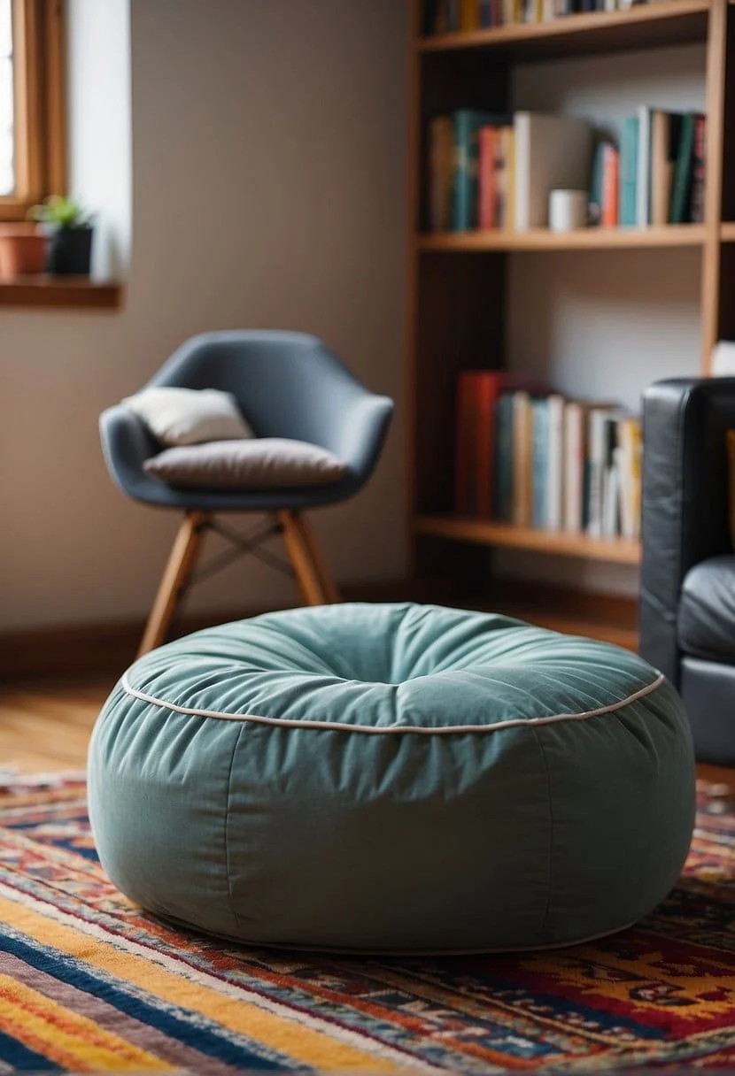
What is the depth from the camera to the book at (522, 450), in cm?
455.1
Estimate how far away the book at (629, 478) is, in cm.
425.8
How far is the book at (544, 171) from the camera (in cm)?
437.1
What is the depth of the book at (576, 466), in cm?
439.8
